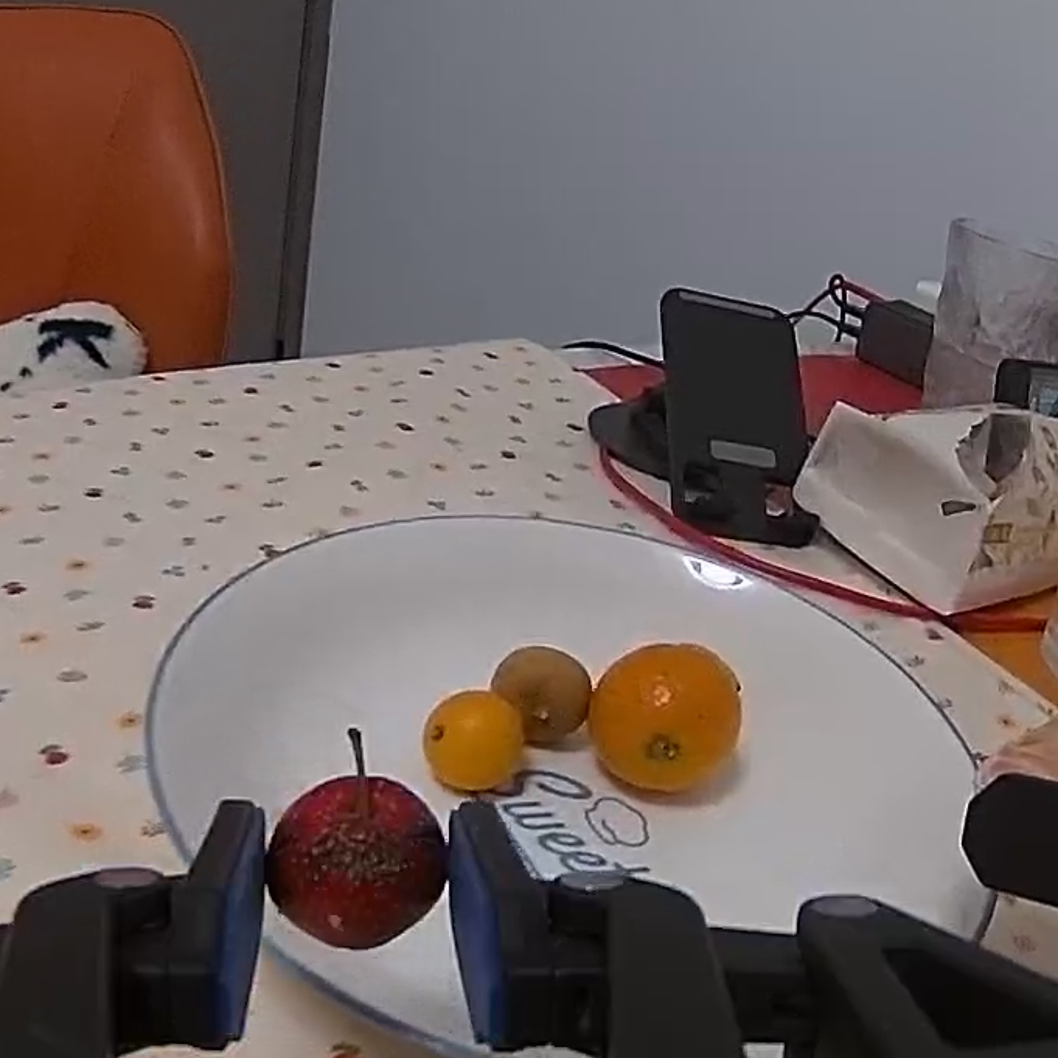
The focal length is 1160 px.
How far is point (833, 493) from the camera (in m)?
0.432
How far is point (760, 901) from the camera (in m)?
0.264
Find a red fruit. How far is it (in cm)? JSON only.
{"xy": [353, 873], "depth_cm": 13.8}
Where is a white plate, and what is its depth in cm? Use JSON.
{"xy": [844, 790], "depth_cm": 28.7}
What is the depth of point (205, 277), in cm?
68.9
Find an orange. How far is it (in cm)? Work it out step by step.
Position in the image: (664, 712)
Opposite edges: (588, 718), (740, 718)
Size in pixels = 740 - 588 = 152 px
Real size: about 3.9 cm
Depth = focal length * real size / size in pixels = 1160 * 3.9 / 152 = 29.8 cm
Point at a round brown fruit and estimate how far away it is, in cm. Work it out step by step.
Position in the image: (542, 684)
Opposite edges: (520, 648), (573, 732)
Size in pixels = sqrt((573 - 520)^2 + (732 - 648)^2) = 99 px
Real size: about 2.6 cm
Depth = focal length * real size / size in pixels = 1160 * 2.6 / 99 = 30.5 cm
